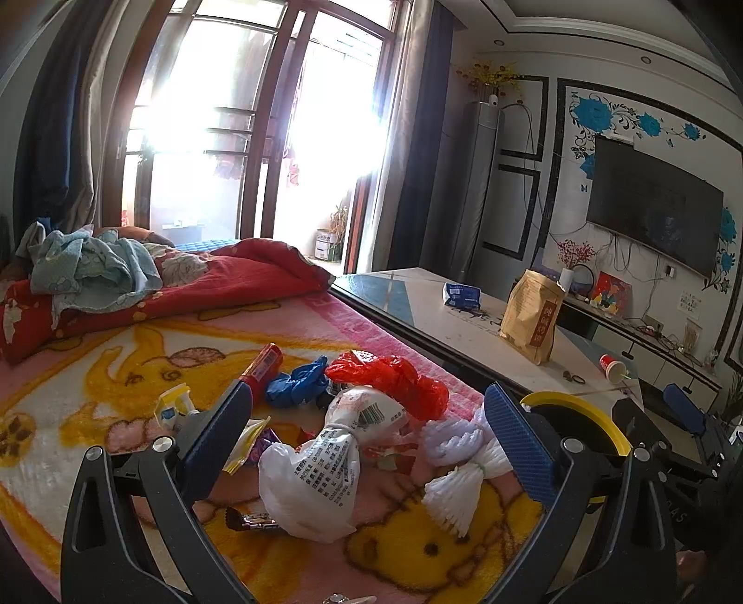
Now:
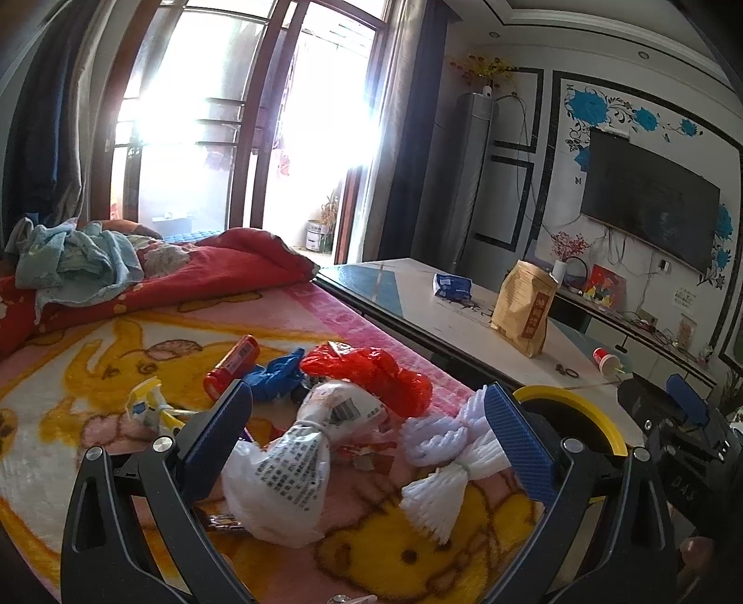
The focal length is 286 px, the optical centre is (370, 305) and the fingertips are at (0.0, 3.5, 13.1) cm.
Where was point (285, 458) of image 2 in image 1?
[321, 458]
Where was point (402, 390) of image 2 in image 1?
[421, 395]
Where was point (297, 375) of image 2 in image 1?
[322, 382]
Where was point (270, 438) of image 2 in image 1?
[299, 441]
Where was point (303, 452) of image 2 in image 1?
[337, 452]
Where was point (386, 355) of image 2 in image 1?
[406, 362]
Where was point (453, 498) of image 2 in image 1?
[471, 494]
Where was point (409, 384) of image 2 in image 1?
[428, 390]
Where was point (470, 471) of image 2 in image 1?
[485, 470]
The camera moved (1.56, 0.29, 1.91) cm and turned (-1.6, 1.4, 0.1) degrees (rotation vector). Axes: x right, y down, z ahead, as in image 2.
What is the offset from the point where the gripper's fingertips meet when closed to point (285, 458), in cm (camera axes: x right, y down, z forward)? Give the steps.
In image 1: (321, 458)
Lens distortion: too large to triangulate
Depth by eye ≈ 15.1 cm
Right of the camera ≈ -5.1 cm
Down from the camera ≈ 9.3 cm
Offset = (right, down, depth) − fingertips = (-5.1, 9.3, 15.1) − (0.0, 3.5, 13.1) = (-5.1, 5.8, 2.0) cm
Between the fingers? no
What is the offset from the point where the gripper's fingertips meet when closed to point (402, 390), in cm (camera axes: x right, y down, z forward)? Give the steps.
In image 1: (421, 395)
Lens distortion: too large to triangulate
Depth by eye ≈ 27.3 cm
Right of the camera ≈ 3.2 cm
Down from the camera ≈ 8.4 cm
Offset = (right, down, depth) − fingertips = (3.2, 8.4, 27.3) − (0.0, 3.5, 13.1) = (3.2, 4.9, 14.2) cm
Between the fingers? no
